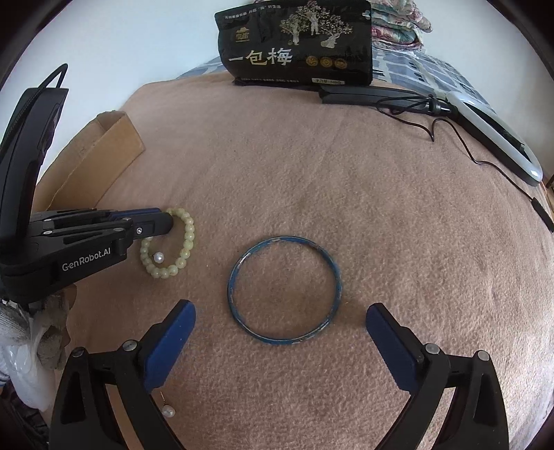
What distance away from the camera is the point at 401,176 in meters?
0.16

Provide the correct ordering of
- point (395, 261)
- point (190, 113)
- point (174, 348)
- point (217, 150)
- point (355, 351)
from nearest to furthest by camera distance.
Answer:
1. point (174, 348)
2. point (355, 351)
3. point (395, 261)
4. point (217, 150)
5. point (190, 113)

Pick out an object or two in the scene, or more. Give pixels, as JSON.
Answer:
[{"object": "blue bangle", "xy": [230, 280]}]

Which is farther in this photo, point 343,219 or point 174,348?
point 343,219

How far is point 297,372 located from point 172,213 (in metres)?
0.15

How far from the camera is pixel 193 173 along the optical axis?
0.618 feet

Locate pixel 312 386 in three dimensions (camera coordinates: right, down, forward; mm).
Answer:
(19, 81, 97)

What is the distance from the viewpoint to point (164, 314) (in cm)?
12.6

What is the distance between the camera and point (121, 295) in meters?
0.14

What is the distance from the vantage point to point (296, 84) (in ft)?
0.84

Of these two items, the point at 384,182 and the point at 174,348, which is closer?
the point at 174,348

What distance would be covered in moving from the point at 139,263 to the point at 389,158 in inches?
9.52

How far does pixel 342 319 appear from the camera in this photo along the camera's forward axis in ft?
0.38

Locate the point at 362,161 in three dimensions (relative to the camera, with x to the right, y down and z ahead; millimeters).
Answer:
(76, -72, 174)

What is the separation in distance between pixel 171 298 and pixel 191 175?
118 millimetres

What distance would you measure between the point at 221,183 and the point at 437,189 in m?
0.20

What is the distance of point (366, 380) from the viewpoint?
9.5 cm

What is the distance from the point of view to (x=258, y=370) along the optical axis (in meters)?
0.10
